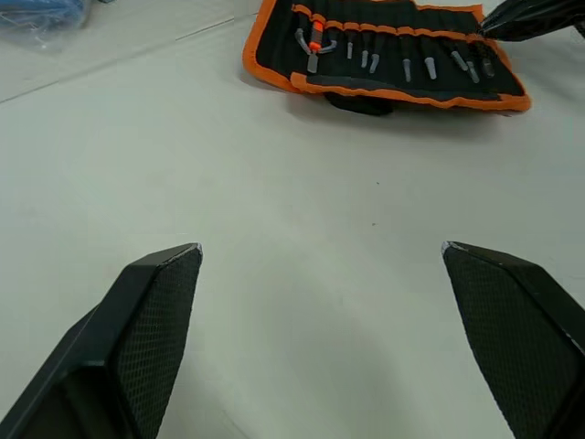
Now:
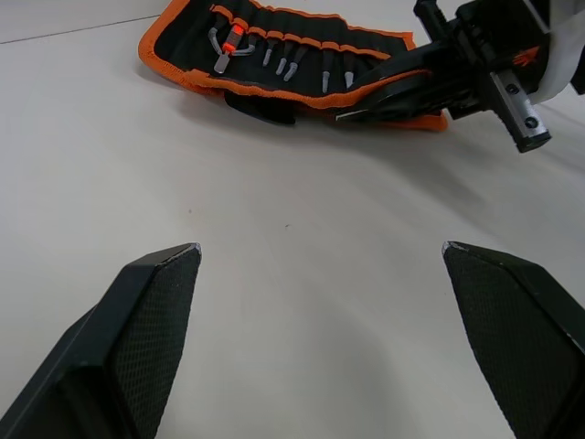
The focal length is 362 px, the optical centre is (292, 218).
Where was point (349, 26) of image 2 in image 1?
[418, 6]
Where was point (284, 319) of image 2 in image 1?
[372, 304]
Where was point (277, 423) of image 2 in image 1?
[372, 393]
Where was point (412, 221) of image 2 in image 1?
[488, 211]
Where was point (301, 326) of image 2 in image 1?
[387, 310]
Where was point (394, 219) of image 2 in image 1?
[470, 208]
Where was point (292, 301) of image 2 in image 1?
[378, 287]
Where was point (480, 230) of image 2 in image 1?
[559, 218]
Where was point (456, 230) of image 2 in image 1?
[534, 219]
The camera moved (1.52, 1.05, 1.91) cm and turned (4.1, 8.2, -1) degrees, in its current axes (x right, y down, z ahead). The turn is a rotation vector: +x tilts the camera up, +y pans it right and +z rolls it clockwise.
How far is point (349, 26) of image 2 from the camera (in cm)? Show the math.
In image 1: (418, 6)
Lens distortion: small
Without the rotation = (418, 6) rotated by (-4.1, -8.2, 1) degrees = (362, 48)
Disparity in y = 48 - 26 = 22 px
Pixels from centre = 48 - 218 = -170 px
Depth = (focal length * move down - pixels from centre * move ahead) / disparity = (362 * 1.05 - (-170) * 1.91) / 22 = (380.1 - (-324.7)) / 22 = 704.8 / 22 = 32.0 cm
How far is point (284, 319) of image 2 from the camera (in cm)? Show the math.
In image 1: (372, 304)
Lens distortion: small
Without the rotation = (372, 304) rotated by (-4.1, -8.2, 1) degrees = (318, 331)
Disparity in x = 318 - 284 = 34 px
Pixels from centre = 318 - 292 = 26 px
Depth = (focal length * move right - pixels from centre * move ahead) / disparity = (362 * 1.52 - 26 * 1.91) / 34 = (550.24 - 49.66) / 34 = 500.58 / 34 = 14.7 cm
